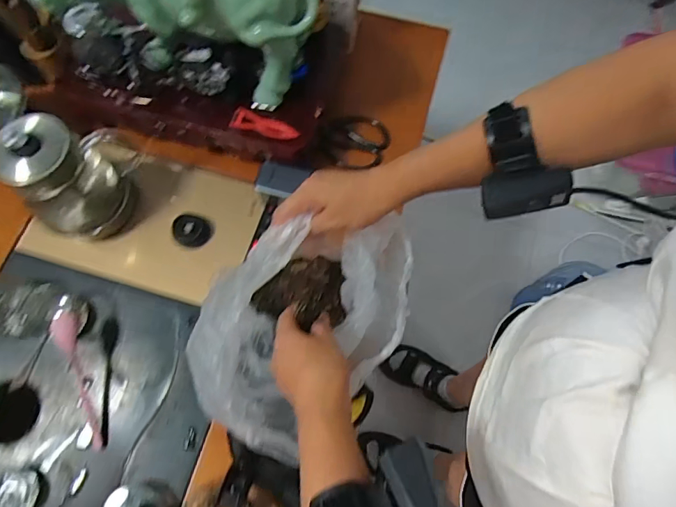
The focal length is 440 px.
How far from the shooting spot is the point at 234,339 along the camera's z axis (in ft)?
1.342

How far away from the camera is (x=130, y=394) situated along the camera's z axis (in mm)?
585

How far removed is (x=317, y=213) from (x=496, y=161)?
6.58 inches

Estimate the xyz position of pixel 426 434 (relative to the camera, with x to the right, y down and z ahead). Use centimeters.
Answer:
(24.9, 50.7, 122.7)

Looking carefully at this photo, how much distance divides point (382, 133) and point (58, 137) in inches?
17.72

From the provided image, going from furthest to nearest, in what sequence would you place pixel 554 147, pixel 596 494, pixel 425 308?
pixel 425 308, pixel 554 147, pixel 596 494

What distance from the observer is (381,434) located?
1230 mm

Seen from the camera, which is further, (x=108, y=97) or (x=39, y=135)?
(x=108, y=97)

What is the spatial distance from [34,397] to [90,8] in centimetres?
52.1

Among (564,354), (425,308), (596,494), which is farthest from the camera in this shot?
(425,308)

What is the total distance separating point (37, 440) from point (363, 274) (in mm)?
489

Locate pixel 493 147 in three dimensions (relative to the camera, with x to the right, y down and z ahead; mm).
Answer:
(133, -91, 374)

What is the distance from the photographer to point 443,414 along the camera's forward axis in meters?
1.242

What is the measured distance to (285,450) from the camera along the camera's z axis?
0.433 meters

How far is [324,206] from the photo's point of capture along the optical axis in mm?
410

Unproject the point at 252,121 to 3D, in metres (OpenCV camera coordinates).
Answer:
(-0.120, -0.185, 0.613)

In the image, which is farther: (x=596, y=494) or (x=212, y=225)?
(x=212, y=225)

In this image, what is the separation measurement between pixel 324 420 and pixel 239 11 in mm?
443

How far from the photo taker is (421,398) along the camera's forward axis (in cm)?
125.1

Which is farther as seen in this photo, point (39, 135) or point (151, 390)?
point (151, 390)

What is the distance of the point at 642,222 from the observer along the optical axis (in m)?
1.378

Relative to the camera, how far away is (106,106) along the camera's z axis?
63.8cm

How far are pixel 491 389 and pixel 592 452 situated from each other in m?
0.122
